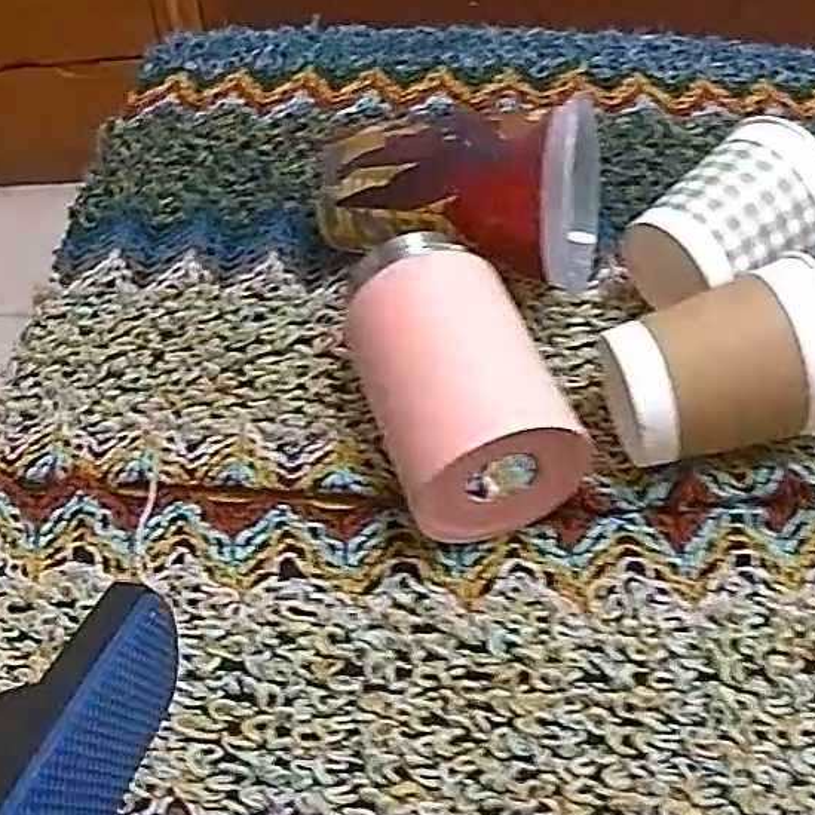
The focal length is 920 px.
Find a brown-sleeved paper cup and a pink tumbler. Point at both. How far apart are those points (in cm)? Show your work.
Brown-sleeved paper cup: at (738, 361), depth ≈ 31.3 cm
Pink tumbler: at (463, 380), depth ≈ 29.9 cm
Gap across the image ≈ 9.6 cm
Depth gap = 31.3 − 29.9 = 1.4 cm
Distance = √(gap across the image² + depth gap²) = √(9.6² + 1.4²) = 9.7 cm
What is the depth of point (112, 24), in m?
1.199
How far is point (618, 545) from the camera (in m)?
0.330
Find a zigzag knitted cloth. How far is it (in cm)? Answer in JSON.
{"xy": [493, 766], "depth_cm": 27.7}
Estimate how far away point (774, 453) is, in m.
0.351
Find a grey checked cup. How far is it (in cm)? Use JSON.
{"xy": [738, 210], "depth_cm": 36.3}
